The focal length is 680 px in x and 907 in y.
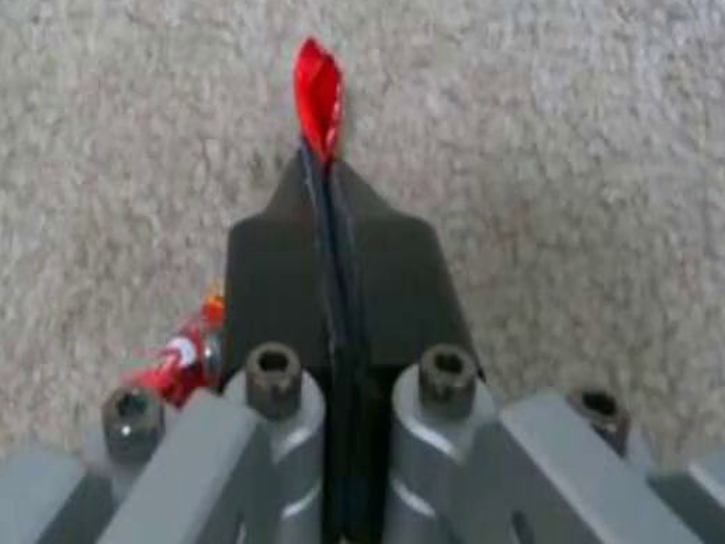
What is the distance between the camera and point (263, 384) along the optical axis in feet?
0.30

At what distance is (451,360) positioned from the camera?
0.322 ft

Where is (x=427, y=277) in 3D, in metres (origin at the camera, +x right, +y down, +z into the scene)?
(0.010, 0.001, 0.111)

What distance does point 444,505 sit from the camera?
96mm

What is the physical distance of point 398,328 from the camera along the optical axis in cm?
10.3

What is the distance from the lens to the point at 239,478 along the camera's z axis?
79 mm

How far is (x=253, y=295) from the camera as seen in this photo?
0.342ft

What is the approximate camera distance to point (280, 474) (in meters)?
0.09

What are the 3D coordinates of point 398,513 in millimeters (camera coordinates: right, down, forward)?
(5, 25, 99)

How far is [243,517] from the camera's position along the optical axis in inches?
3.19

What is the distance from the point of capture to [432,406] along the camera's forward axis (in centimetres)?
9.5
